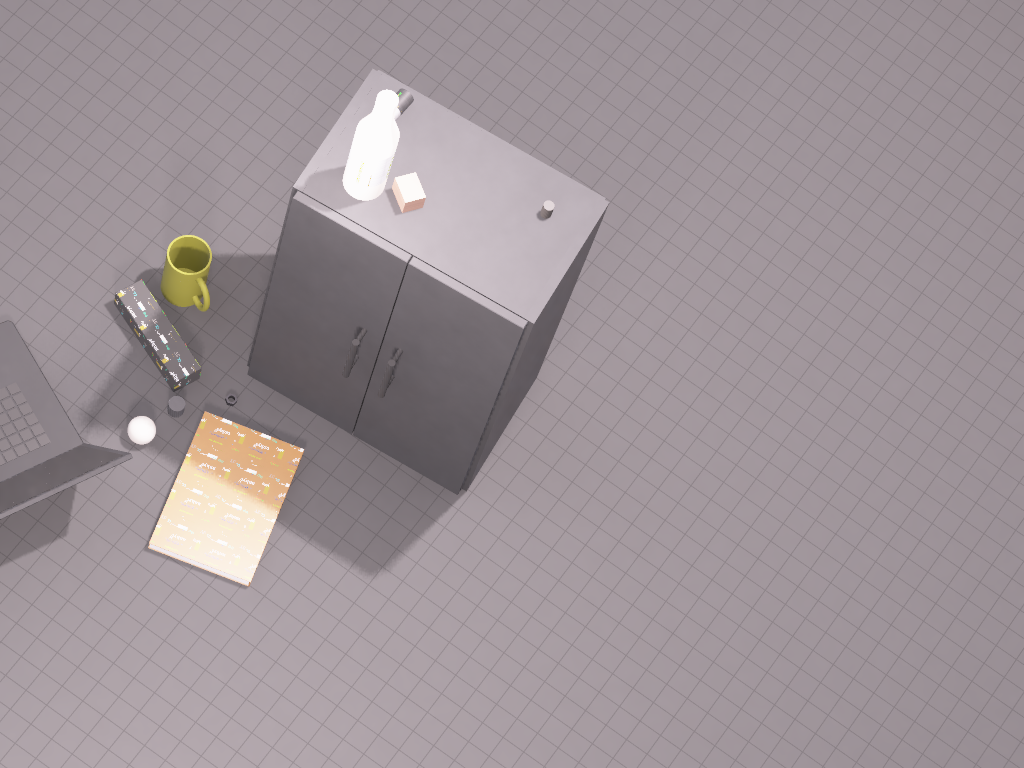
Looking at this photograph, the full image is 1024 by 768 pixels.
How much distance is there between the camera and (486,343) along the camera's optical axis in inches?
208.64

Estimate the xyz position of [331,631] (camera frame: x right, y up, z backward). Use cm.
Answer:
(-26.8, -36.7, -558.7)

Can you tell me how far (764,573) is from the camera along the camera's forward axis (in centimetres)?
575.4

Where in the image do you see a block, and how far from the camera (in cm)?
(408, 192), 524.1 cm

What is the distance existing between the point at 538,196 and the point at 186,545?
775 mm

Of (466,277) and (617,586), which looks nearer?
(466,277)

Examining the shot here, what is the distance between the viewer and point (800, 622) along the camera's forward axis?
5.729m

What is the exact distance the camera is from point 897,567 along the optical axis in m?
5.798

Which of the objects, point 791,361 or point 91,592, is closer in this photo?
point 91,592

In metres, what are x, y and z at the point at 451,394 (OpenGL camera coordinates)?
(-0.088, -0.015, -5.471)

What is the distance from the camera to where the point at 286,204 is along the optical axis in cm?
588.7

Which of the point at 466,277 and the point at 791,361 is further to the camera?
the point at 791,361

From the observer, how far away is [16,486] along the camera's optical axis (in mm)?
5507

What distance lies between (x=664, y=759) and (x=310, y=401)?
2.498ft

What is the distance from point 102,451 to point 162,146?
601 millimetres

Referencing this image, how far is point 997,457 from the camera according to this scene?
5913 millimetres

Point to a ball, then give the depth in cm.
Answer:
(141, 430), 563.1 cm

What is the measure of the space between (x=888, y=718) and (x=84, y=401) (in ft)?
4.281

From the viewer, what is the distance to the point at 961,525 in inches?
230.29
